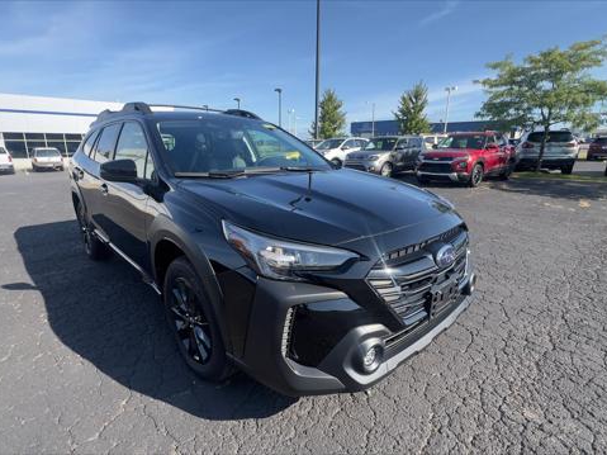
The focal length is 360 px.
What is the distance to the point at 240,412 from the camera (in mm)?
2205

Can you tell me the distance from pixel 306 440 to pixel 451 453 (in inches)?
30.5

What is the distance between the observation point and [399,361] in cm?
195

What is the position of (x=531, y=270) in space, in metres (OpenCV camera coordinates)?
(2.76, 0.52, 4.48)

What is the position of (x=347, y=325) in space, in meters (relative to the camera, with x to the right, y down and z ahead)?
(0.21, 0.48, 1.78)

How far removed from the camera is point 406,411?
2226 millimetres

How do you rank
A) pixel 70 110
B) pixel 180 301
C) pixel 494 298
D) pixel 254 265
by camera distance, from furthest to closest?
pixel 70 110 → pixel 494 298 → pixel 180 301 → pixel 254 265

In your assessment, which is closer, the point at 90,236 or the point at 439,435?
the point at 439,435

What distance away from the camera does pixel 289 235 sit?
72.9 inches

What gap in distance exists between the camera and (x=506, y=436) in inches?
80.6

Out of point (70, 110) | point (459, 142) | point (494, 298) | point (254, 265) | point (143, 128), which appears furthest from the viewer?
point (70, 110)

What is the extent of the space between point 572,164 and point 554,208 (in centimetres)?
812

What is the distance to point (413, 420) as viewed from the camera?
2.16m

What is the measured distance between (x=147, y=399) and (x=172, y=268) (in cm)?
85

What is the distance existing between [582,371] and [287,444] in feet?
6.96

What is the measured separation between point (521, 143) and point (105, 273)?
16700 mm

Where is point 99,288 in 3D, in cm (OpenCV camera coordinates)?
(-225, 67, 395)

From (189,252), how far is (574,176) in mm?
16510

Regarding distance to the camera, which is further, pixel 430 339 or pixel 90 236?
pixel 90 236

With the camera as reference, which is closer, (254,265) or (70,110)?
(254,265)

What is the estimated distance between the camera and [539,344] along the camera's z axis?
2928 mm

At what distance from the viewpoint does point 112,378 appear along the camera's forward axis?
8.25 feet

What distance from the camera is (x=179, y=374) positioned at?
254 centimetres
